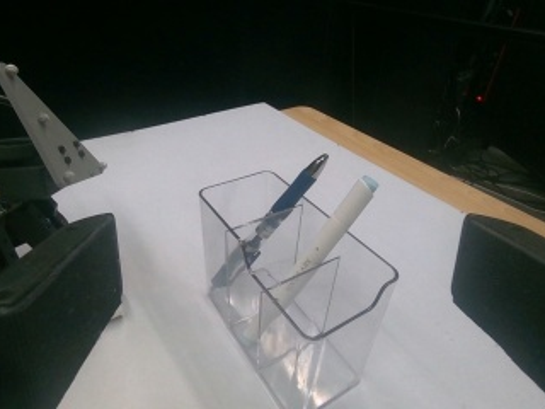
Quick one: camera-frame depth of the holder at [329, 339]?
18.2 cm.

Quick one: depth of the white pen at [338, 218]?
21.6 cm.

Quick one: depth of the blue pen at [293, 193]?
24.7 cm.

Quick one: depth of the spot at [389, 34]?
151.4 cm.

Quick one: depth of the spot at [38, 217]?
24.7 cm.

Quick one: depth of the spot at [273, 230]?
25.1 cm.

